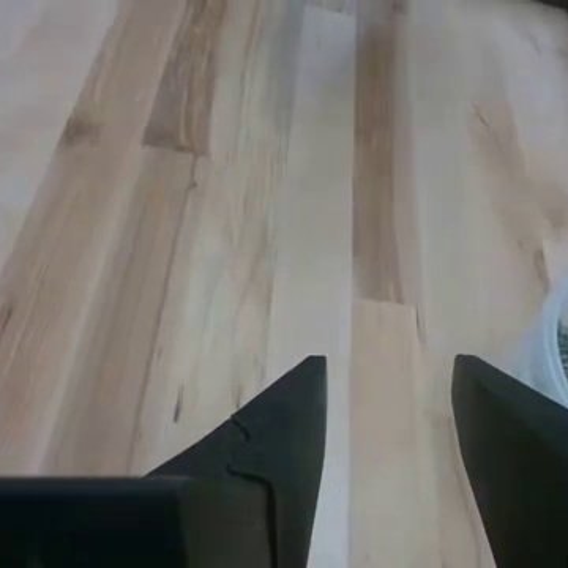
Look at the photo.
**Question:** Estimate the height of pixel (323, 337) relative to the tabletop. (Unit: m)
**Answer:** 0.000 meters

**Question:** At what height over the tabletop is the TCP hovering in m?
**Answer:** 0.143 meters

